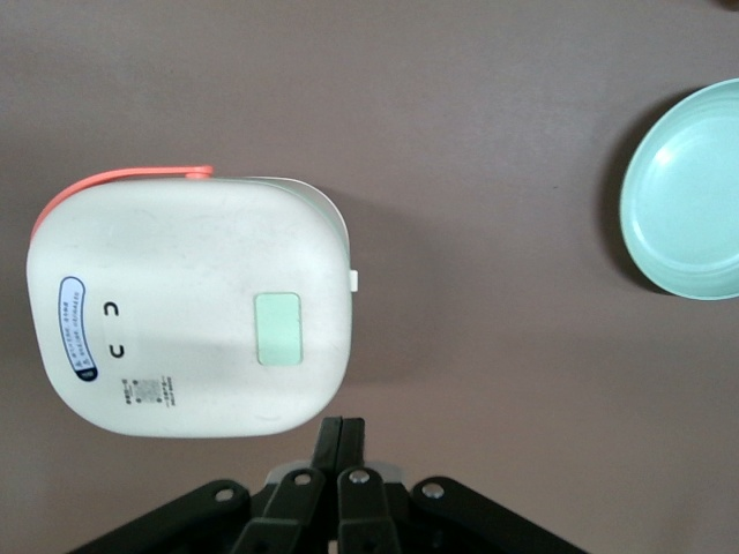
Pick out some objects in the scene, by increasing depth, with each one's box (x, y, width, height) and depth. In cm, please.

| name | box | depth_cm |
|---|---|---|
| white plastic container | [27, 167, 330, 270] | 24.4 |
| light turquoise bowl | [620, 78, 119, 222] | 41.4 |

